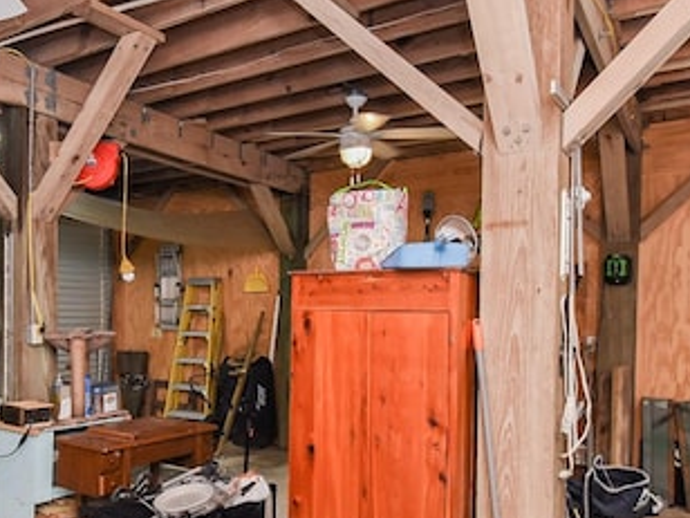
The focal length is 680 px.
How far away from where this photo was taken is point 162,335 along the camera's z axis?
711 centimetres

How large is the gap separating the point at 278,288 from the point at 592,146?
9.39 ft

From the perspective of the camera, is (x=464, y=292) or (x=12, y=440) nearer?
(x=464, y=292)

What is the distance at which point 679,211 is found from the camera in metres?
5.43

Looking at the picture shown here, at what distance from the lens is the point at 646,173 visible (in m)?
5.58

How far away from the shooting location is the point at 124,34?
134 inches

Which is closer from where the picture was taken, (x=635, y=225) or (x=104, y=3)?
(x=104, y=3)

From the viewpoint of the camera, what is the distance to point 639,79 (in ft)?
8.23

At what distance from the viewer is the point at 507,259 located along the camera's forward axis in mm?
2452

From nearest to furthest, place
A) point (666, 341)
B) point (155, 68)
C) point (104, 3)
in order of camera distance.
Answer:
point (104, 3)
point (155, 68)
point (666, 341)

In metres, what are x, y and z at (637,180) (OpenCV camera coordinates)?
(2.05, -0.53, 5.47)

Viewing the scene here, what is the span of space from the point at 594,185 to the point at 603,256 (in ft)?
1.90

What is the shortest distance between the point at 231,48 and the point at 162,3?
462 mm

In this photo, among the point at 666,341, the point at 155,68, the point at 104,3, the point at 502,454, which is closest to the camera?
the point at 502,454

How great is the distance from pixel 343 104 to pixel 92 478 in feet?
9.55

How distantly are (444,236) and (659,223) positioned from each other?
338 cm

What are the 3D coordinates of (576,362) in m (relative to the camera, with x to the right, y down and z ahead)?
(0.80, 0.38, 2.56)

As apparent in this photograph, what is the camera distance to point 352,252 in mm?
2612

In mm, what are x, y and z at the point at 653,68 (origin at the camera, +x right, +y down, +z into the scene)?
(963, -596, 2495)

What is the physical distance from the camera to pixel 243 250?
6.79 meters

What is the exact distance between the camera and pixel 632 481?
281cm

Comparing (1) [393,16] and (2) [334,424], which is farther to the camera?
(1) [393,16]

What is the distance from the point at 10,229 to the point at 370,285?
7.54 feet
